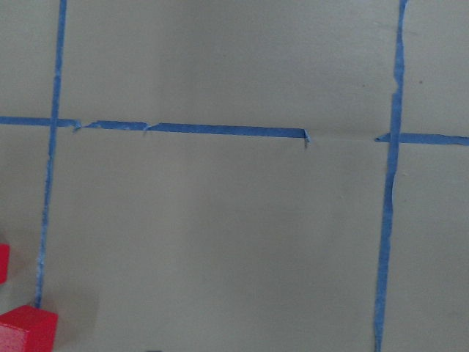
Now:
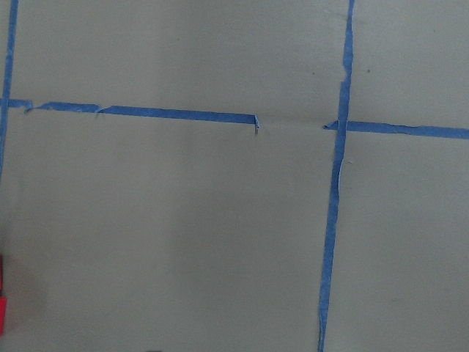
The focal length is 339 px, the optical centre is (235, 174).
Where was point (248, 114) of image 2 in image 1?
[297, 128]
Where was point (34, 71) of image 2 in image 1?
[81, 90]
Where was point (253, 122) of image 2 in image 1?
[303, 136]
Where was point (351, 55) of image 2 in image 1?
[402, 66]
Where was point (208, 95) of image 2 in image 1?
[256, 110]
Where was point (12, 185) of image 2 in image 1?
[63, 203]
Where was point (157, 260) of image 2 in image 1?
[208, 275]
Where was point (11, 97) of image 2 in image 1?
[59, 116]
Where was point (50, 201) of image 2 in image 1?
[100, 217]
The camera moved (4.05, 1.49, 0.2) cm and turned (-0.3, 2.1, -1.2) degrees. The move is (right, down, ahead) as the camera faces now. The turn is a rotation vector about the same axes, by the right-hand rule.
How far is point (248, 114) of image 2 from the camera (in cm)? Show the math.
Match in image 1: (297, 128)
Lens distortion: small
With the camera's turn undone = (297, 128) rotated by (0.3, -2.1, 1.2) degrees = (285, 128)
Disparity in x = 285 - 248 = 37 px
Pixels from centre = 285 - 235 = 50 px
Depth = (focal length * move right - pixels from centre * move ahead) / disparity = (339 * 4.05 - 50 * 0.2) / 37 = (1372.95 - 10) / 37 = 1362.95 / 37 = 36.8 cm
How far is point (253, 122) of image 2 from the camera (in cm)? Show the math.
Match in image 1: (303, 136)
Lens distortion: small
With the camera's turn undone = (303, 136) rotated by (0.3, -2.1, 1.2) degrees = (291, 136)
Disparity in x = 291 - 253 = 38 px
Pixels from centre = 291 - 235 = 56 px
Depth = (focal length * move right - pixels from centre * move ahead) / disparity = (339 * 4.05 - 56 * 0.2) / 38 = (1372.95 - 11.2) / 38 = 1361.75 / 38 = 35.8 cm
